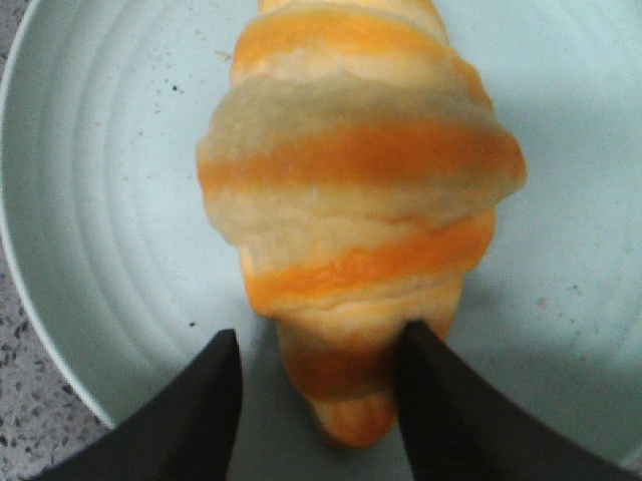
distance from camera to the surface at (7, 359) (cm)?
Approximately 14.2 cm
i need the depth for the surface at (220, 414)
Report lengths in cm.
Approximately 9.1 cm
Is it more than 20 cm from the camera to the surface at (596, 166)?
No
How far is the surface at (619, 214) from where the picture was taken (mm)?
Approximately 154 mm
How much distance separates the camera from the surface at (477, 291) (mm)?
Approximately 150 mm
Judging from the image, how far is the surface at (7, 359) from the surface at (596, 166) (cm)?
Approximately 18.8 cm
